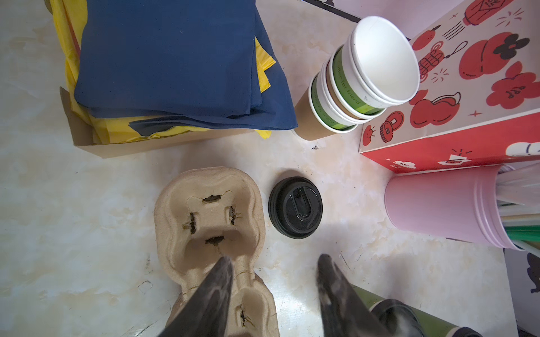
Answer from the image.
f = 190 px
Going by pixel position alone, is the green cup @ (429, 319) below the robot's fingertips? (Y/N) Y.
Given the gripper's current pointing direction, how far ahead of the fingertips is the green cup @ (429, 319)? 90 mm.
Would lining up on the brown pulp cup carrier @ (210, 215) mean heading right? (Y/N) N.
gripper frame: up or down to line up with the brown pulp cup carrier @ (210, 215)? Down.
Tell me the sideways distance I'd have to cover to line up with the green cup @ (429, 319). 239 mm right.
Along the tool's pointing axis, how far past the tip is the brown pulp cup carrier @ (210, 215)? 118 mm.
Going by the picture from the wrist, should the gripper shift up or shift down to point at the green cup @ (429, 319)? Down.
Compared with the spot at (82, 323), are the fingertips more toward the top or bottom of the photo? Top.
